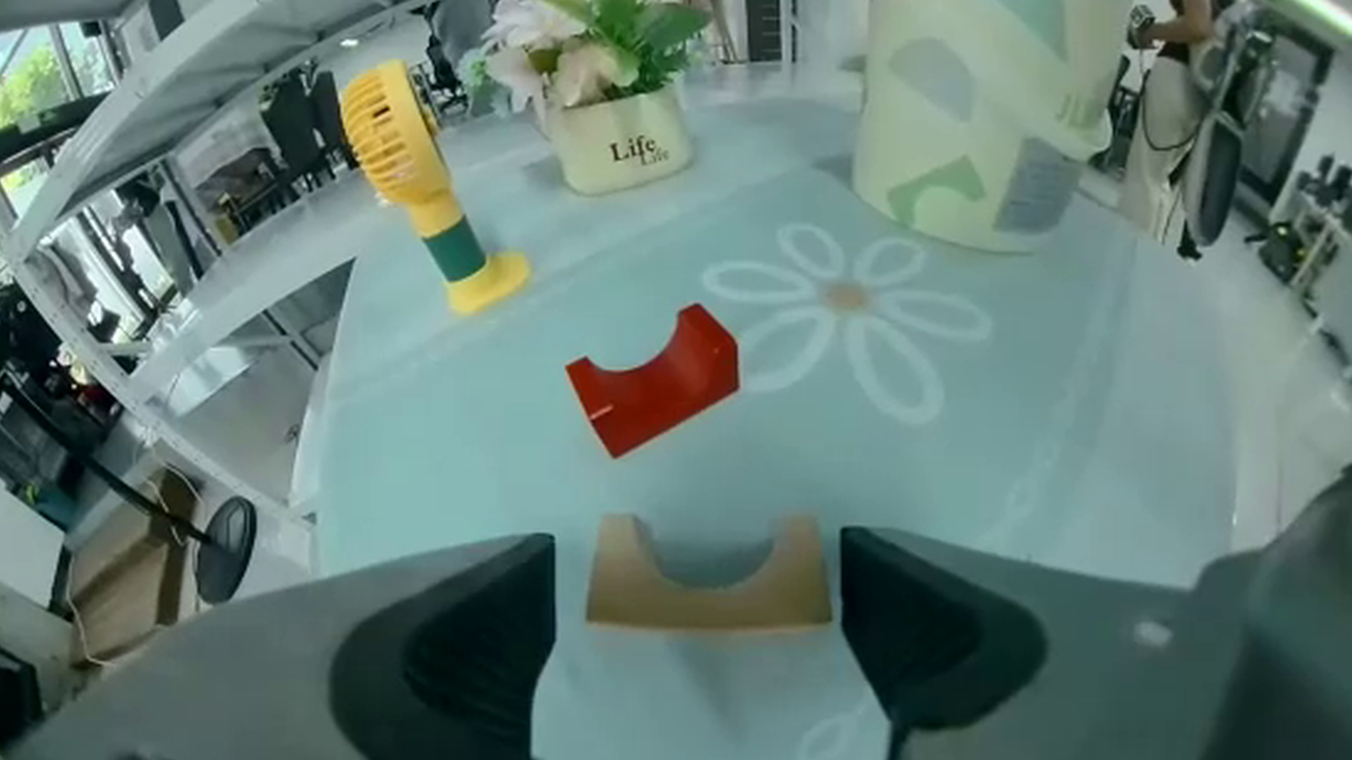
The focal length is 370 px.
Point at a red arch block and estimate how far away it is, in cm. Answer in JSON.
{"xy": [652, 383], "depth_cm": 14.6}
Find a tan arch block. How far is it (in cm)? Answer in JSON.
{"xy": [711, 608], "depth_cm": 7.6}
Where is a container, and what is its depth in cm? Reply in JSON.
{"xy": [990, 95], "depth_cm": 14.9}
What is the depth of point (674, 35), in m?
0.234
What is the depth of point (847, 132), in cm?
39.2
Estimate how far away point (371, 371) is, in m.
0.190
